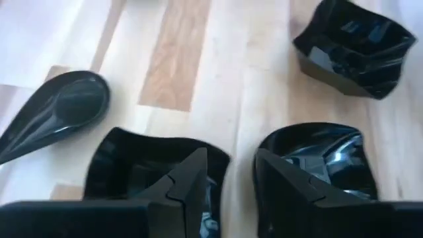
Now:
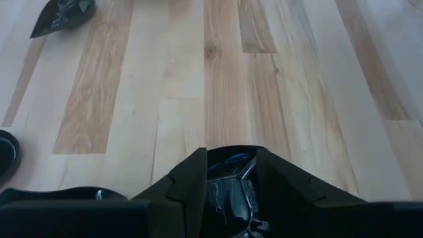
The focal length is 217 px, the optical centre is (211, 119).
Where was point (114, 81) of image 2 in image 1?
[197, 42]
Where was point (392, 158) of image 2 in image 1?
out of view
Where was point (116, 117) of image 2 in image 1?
[200, 78]
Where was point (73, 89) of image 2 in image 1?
[157, 44]
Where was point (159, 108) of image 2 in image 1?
[243, 75]
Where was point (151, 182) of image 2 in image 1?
[235, 146]
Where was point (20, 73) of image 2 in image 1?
[105, 20]
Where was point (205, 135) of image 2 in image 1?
[289, 109]
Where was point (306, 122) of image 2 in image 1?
[391, 113]
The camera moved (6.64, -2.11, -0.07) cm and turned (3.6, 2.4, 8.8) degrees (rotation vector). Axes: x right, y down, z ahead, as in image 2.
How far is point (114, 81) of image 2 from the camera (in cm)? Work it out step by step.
Match in image 1: (197, 42)
Lens distortion: small
Without the rotation = (197, 42) rotated by (-3.6, -2.4, -8.8) degrees = (178, 60)
Disparity in x = 178 - 114 = 64 px
Pixels from centre = 178 - 211 = -33 px
Depth = (focal length * move right - pixels from centre * move ahead) / disparity = (217 * 6.64 - (-33) * (-0.07)) / 64 = (1440.88 - 2.31) / 64 = 1438.57 / 64 = 22.5 cm
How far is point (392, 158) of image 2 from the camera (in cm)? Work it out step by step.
Match in image 1: out of view, so can't triangulate
Estimated depth ~ 19.7 cm
